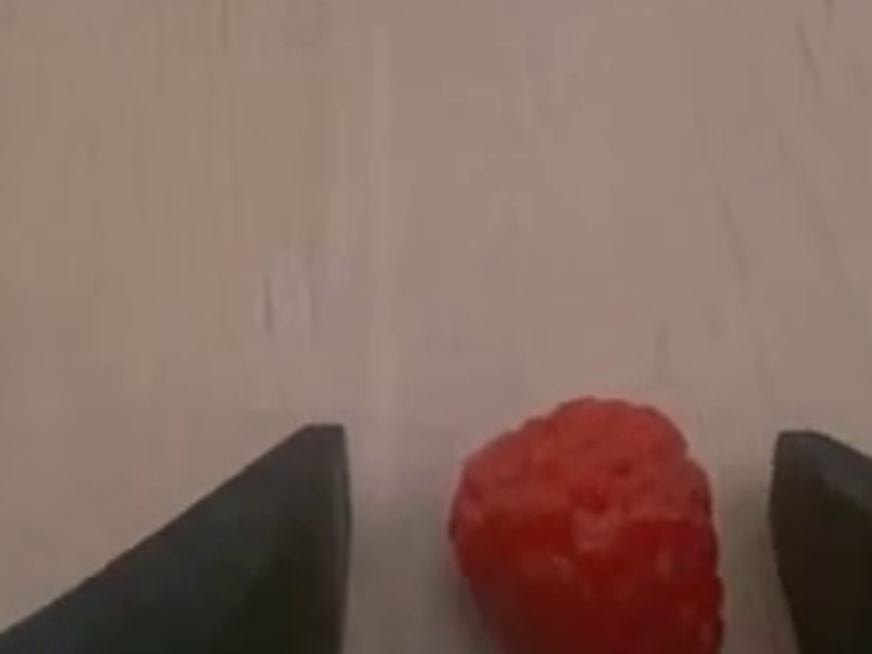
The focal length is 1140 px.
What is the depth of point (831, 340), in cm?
12.4
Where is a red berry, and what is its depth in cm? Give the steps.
Position in the image: (590, 547)
Endpoints: (483, 617), (712, 503)
Span in the image = sqrt((712 - 483)^2 + (617 - 503)^2) = 256 px
Physical span ≈ 2.3 cm
Distance = focal length * physical span / span in the image = 1140 * 2.3 / 256 = 10.2 cm
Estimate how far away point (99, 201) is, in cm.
13.0
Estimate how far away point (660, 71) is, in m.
0.14
